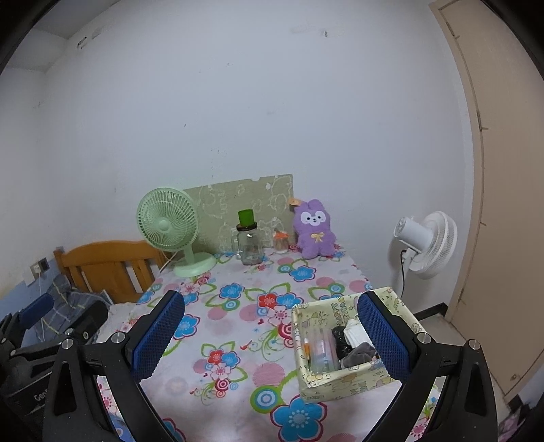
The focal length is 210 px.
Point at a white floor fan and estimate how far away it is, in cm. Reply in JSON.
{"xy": [431, 241], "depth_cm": 63.3}
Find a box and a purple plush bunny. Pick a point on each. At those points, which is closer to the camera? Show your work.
Box: at (331, 312), depth ≈ 34.5 cm
Purple plush bunny: at (312, 221), depth ≈ 71.4 cm
Compare the depths: 34.5 < 71.4
Answer: box
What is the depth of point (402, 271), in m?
0.727
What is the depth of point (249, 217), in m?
0.680
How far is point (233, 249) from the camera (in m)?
0.853
